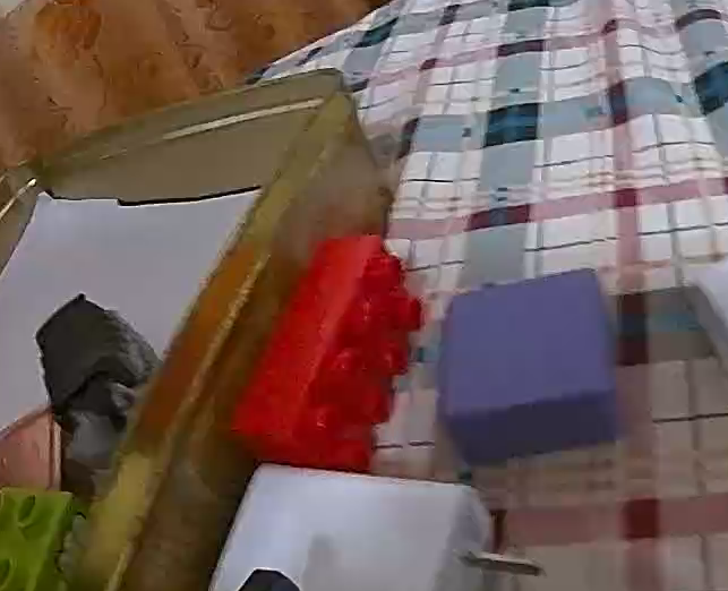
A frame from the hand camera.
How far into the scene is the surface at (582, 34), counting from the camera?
I'd say 27.6 cm.
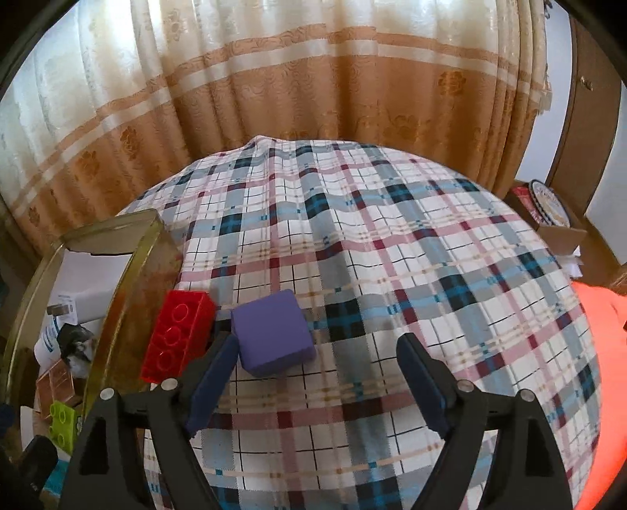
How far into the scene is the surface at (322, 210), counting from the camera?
I'd say 20.0 cm.
